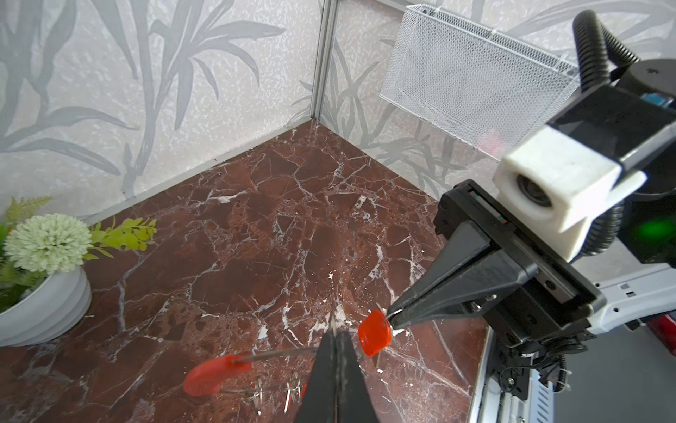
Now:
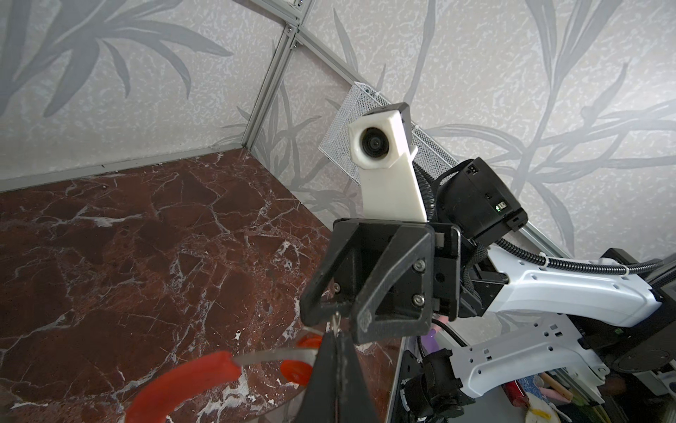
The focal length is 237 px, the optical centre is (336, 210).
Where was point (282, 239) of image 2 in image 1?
[358, 194]
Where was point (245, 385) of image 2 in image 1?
[342, 313]
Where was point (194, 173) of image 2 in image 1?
[276, 151]
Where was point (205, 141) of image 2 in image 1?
[280, 121]
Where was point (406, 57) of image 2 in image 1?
out of view
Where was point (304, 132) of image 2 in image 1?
[364, 85]
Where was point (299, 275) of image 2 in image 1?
[378, 224]
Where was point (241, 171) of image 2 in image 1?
[313, 140]
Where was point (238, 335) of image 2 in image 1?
[331, 275]
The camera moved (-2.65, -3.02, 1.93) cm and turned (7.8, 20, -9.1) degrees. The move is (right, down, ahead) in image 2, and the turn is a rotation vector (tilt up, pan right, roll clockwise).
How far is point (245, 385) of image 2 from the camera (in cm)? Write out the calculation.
In image 1: (342, 313)
Lens distortion: small, but non-square pixels can throw off triangulation
Depth by eye ≈ 37.1 cm
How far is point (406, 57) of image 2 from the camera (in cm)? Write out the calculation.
In image 1: out of view, so can't triangulate
Depth by eye ≈ 58.8 cm
